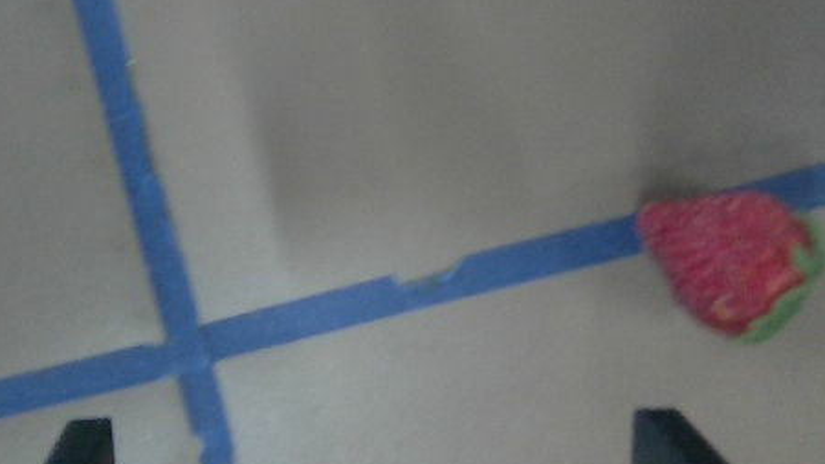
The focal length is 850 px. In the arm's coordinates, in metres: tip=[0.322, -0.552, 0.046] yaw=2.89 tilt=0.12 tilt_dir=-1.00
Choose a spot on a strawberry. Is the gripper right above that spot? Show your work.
Strawberry: at (743, 261)
Going straight down, the gripper lands at: (372, 354)
Gap right in the picture ≈ 0.078 m
Gap up in the picture ≈ 0.027 m
Picture right, in the arm's axes = (cos(yaw), sin(yaw)) = (cos(2.89), sin(2.89)) = (-0.969, 0.249)
Picture up, in the arm's axes = (-sin(yaw), cos(yaw)) = (-0.249, -0.969)
Move = gap right × picture right + gap up × picture up = 0.078 × (-0.969, 0.249) + 0.027 × (-0.249, -0.969) = (-0.082, -0.007) m
New position = tip + move = (0.322, -0.552) + (-0.082, -0.007) = (0.240, -0.559) m
Distance to move = √((-0.082)² + (-0.007)²) = 0.082 m
Lined up (within 0.02 m)? 0.082 ≥ 0.02, so no
